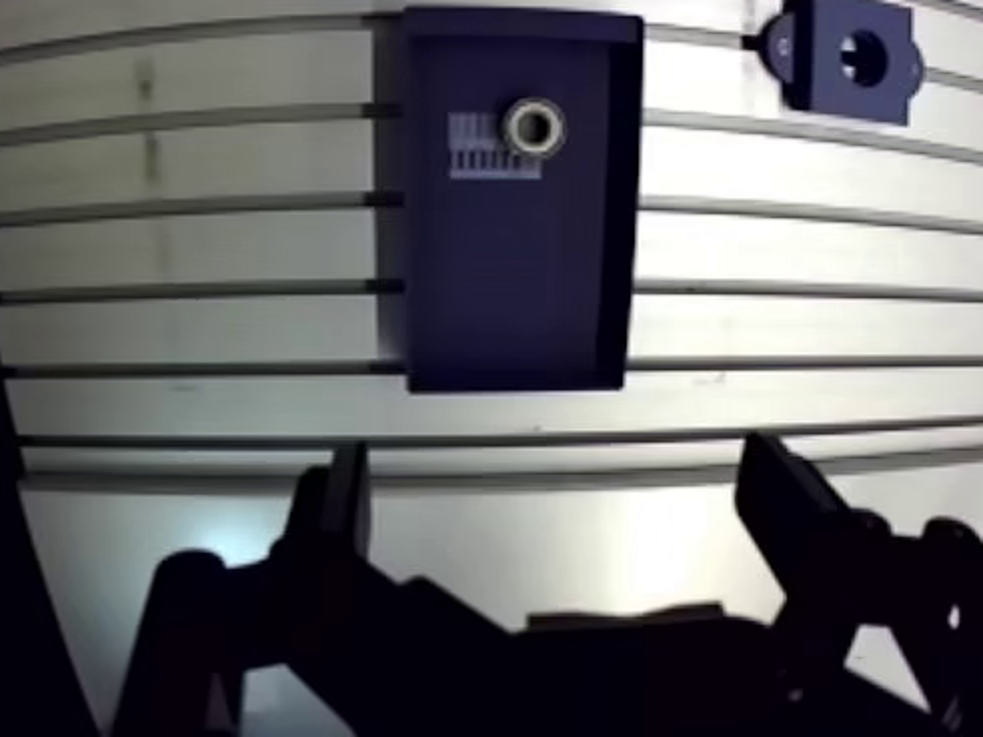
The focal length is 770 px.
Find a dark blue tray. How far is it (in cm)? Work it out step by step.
Position in the image: (509, 285)
Edges: (405, 199), (637, 199)
Size in the image = 637 - 405 = 232 px
Physical size ≈ 12.6 cm
Distance from the camera = focal length · physical size / size in the image = 770 · 12.6 / 232 = 41.8 cm
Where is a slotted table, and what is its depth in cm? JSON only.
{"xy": [179, 225], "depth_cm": 42.3}
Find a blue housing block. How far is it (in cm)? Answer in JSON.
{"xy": [851, 59], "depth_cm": 38.9}
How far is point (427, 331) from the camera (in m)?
0.44
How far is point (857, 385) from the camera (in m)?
0.47
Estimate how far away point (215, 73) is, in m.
0.39
